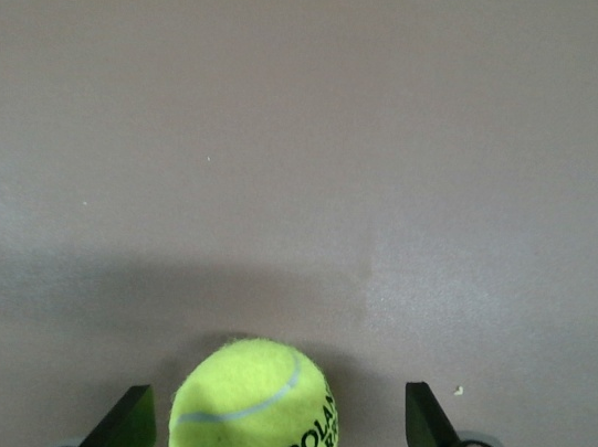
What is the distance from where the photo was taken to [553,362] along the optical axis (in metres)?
0.207

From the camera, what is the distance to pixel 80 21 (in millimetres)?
239

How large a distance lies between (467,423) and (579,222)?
11.9cm

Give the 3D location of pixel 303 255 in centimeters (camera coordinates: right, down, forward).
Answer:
(0.2, 1.6, 21.6)

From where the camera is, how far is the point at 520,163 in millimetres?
224

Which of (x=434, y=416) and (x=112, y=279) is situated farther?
(x=112, y=279)

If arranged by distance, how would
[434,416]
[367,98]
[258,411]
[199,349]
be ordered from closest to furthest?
[434,416], [258,411], [199,349], [367,98]

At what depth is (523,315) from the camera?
0.211 meters

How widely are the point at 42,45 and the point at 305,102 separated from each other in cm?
14.6

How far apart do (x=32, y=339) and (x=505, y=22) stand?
0.985 ft

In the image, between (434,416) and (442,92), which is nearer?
(434,416)

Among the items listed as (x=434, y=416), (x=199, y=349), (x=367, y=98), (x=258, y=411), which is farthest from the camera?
(x=367, y=98)

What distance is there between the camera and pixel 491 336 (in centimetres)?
20.9

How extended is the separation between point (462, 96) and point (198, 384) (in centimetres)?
19.4

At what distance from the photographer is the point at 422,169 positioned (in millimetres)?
224

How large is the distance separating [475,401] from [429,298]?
54 millimetres

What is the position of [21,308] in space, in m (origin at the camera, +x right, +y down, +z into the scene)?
(-0.137, 0.042, 0.212)

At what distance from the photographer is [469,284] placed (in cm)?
21.3

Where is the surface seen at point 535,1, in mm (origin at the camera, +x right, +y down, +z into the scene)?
(134, -125, 241)

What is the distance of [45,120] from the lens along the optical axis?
22.9cm

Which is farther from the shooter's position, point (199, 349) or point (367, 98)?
point (367, 98)

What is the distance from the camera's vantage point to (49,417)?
0.665 feet

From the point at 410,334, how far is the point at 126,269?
145 mm
